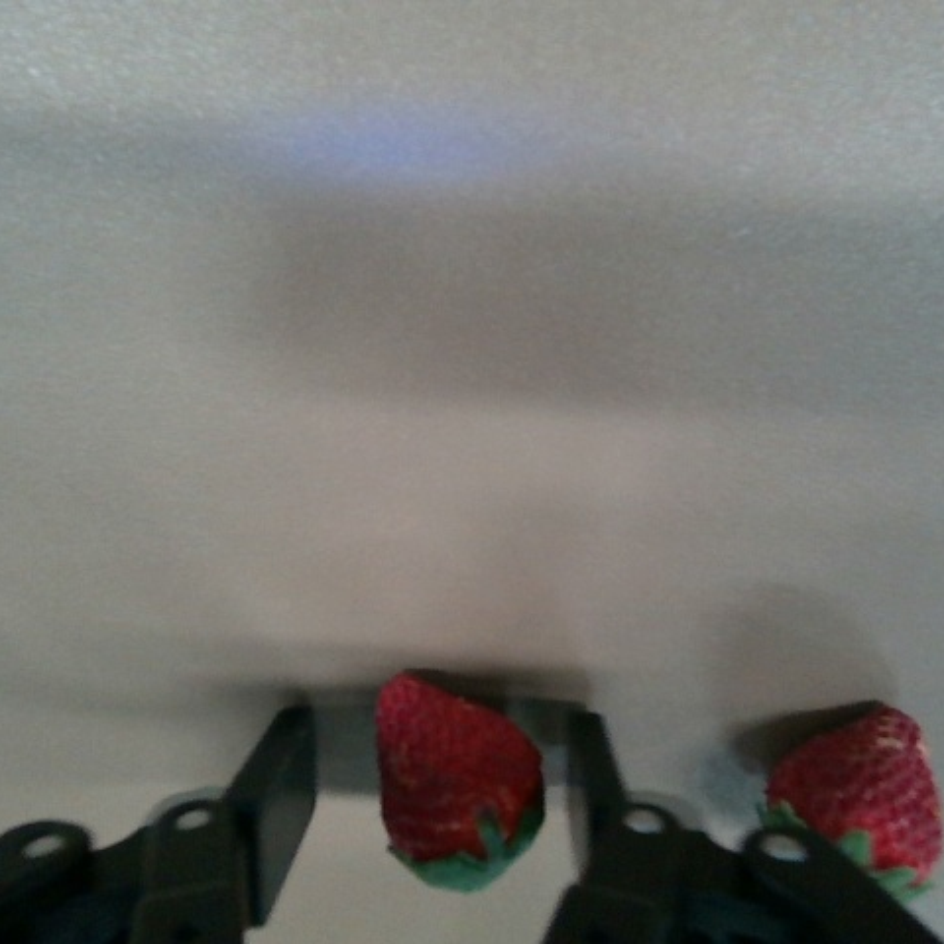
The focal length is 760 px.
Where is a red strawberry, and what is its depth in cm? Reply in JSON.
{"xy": [459, 767], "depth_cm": 13.1}
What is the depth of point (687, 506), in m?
0.137
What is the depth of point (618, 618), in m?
0.145
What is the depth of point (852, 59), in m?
0.110
